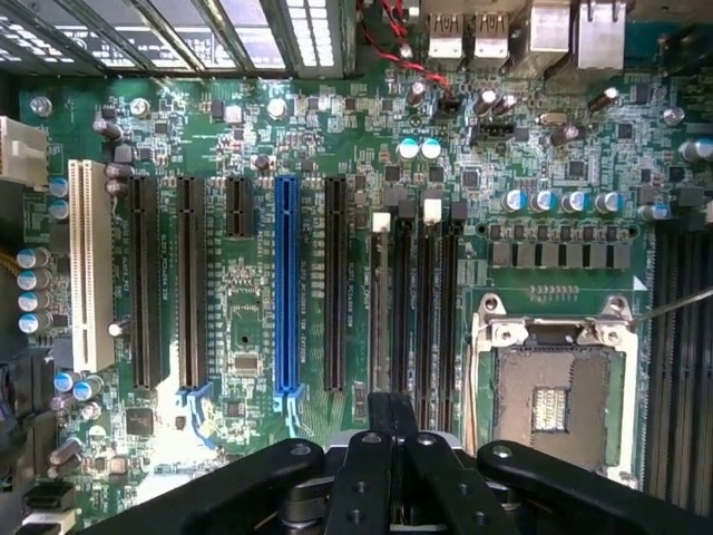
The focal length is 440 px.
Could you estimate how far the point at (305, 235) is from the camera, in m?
~0.190 m
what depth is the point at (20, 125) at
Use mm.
~170 mm
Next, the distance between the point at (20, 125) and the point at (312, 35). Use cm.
~12.1 cm
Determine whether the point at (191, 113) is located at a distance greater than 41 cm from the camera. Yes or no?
No
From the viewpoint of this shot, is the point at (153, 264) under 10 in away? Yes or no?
Yes
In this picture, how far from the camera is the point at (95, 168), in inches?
~6.9 in
